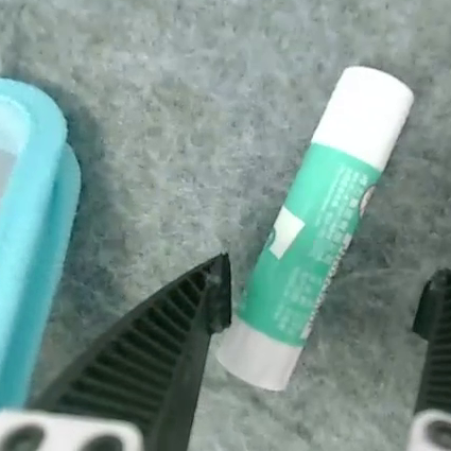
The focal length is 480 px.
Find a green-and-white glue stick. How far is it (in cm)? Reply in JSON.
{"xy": [354, 137], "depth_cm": 12.1}
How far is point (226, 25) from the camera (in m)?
0.144
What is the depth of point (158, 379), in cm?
8.9
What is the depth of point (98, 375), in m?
0.088
